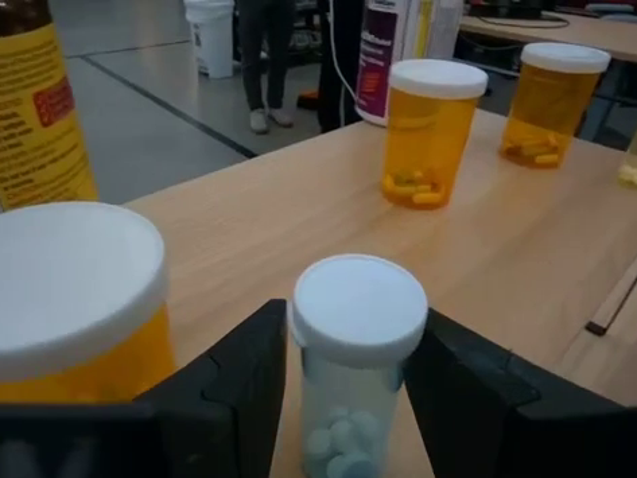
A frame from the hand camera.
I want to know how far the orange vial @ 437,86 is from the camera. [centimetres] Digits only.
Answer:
19.1
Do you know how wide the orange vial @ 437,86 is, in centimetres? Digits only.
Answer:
3.8
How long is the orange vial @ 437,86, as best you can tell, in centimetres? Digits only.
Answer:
7.1
